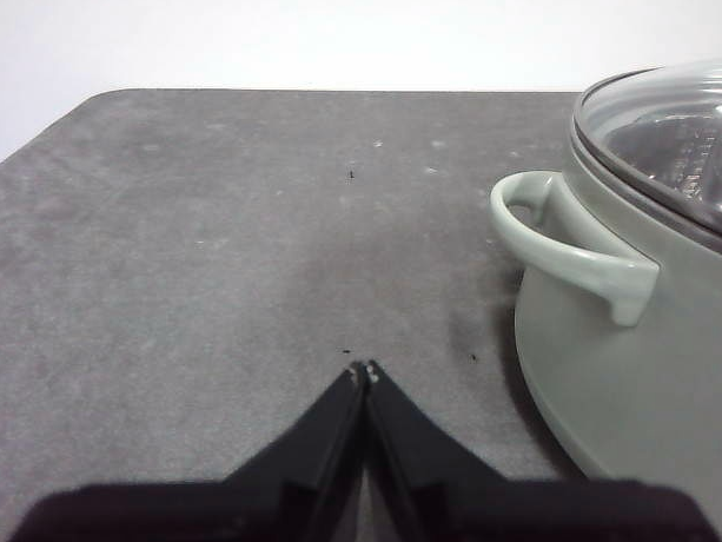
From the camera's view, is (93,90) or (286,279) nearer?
(286,279)

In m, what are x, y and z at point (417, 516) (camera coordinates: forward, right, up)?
(0.069, 0.007, -0.032)

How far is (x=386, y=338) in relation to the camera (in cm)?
31.8

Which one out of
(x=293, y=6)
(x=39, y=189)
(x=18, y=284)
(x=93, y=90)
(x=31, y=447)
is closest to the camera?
(x=31, y=447)

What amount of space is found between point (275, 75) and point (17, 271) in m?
0.464

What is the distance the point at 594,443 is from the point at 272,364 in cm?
16.7

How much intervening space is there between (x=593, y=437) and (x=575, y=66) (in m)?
0.653

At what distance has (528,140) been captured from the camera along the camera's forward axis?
0.586 meters

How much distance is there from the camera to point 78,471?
0.796 feet

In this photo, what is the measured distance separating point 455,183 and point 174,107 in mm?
391

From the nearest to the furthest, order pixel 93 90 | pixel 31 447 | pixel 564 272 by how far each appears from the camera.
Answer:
pixel 564 272, pixel 31 447, pixel 93 90

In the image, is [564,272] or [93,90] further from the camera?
[93,90]

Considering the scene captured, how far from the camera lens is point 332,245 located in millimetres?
404

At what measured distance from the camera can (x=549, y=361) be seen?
229mm

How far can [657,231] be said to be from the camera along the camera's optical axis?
0.166m

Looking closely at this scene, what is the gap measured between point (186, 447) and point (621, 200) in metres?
0.214

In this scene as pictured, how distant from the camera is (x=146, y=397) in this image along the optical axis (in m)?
0.279

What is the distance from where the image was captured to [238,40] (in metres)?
0.706

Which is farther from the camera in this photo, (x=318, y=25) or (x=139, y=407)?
(x=318, y=25)

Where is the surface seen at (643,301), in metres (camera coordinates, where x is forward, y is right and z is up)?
(0.171, 0.090, -0.010)

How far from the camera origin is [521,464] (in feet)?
0.810

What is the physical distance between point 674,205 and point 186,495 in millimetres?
161

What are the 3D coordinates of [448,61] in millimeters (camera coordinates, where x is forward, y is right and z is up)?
(724, 118, 283)
